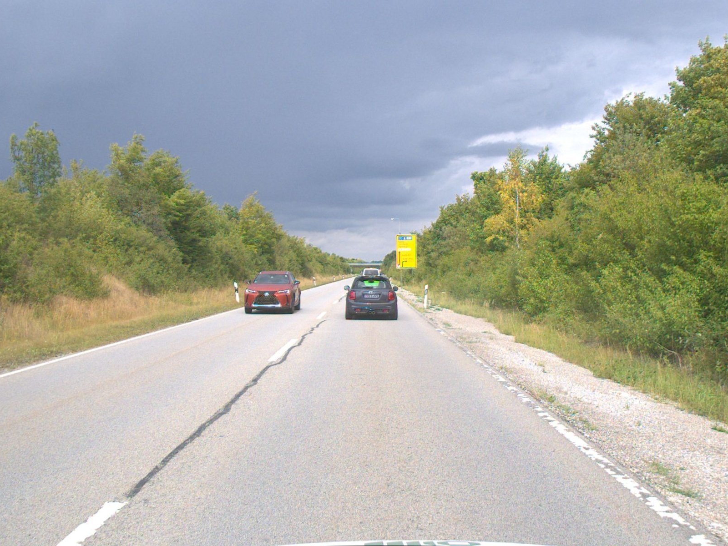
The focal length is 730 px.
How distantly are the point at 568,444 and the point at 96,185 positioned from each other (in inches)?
1304

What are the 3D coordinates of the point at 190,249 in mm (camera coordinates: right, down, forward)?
(-10163, -1301, 43295)

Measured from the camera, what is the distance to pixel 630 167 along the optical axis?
2179cm

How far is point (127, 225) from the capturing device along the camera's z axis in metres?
35.4

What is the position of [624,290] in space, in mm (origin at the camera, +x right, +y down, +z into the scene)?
(5735, 356, 16013)

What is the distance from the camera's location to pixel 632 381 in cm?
1168

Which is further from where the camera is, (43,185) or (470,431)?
(43,185)

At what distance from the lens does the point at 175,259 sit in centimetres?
3857

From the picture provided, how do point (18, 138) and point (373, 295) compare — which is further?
point (18, 138)

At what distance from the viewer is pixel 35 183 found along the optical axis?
2862 cm

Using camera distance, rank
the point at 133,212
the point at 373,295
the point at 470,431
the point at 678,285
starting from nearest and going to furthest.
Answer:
the point at 470,431 < the point at 678,285 < the point at 373,295 < the point at 133,212

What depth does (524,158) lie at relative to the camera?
36653 millimetres

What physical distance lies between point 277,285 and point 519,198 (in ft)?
47.6

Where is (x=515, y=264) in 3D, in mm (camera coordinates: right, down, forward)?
(5748, -313, 27786)

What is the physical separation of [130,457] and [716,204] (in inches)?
490

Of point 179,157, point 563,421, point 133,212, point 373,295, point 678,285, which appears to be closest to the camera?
point 563,421

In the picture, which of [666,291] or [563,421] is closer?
[563,421]

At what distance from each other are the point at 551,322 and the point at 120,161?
26.4m

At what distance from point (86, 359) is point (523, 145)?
92.8 feet

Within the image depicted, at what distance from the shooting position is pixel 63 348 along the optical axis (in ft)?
47.8

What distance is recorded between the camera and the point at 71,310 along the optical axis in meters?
22.3

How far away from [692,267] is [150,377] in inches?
422

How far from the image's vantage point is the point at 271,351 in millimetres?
13977
